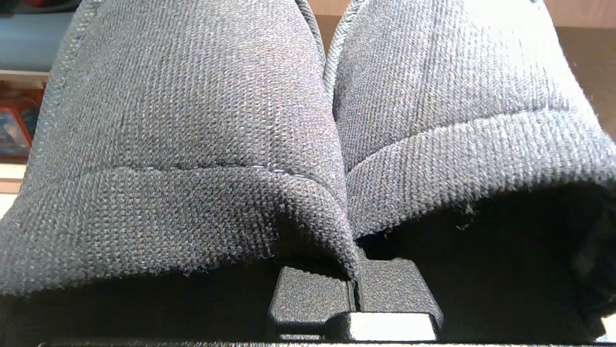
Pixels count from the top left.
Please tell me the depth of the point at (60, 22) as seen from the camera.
79.9cm
